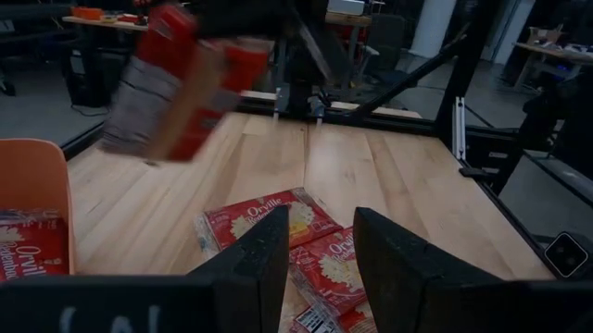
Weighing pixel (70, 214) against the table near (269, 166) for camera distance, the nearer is pixel (70, 214).
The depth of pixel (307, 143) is 645 mm.
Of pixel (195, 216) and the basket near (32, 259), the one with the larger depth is pixel (195, 216).
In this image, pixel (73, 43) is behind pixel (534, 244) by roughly 2280 mm.
